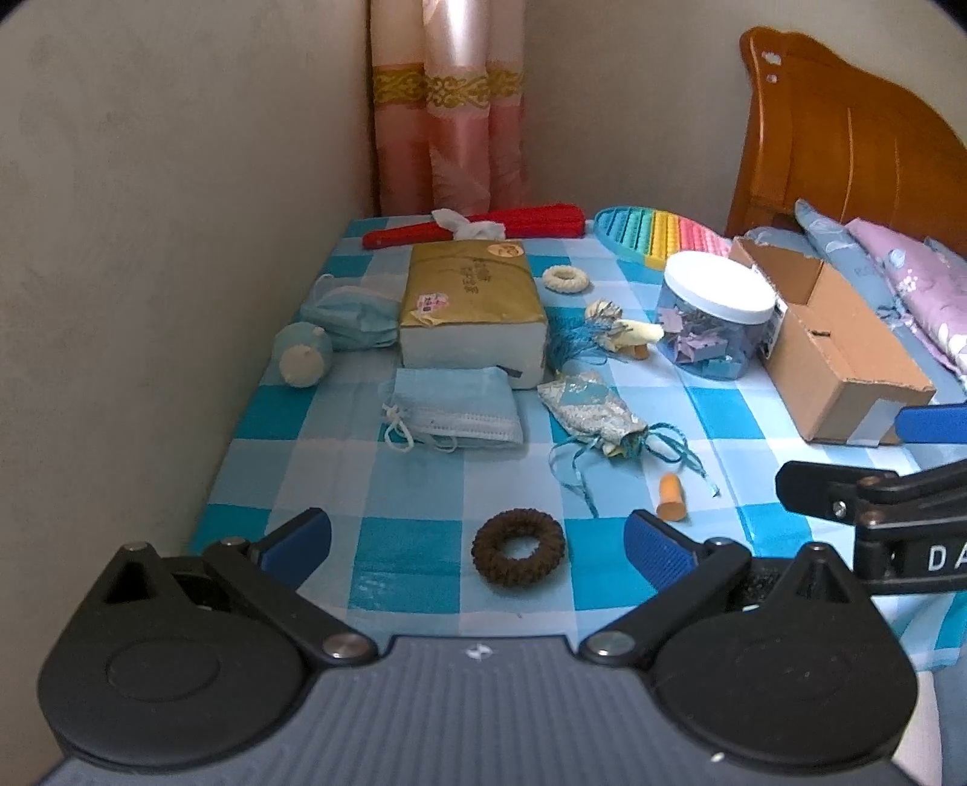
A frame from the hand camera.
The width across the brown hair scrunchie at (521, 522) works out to 4.7cm.
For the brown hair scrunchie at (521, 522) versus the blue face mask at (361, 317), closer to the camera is the brown hair scrunchie.
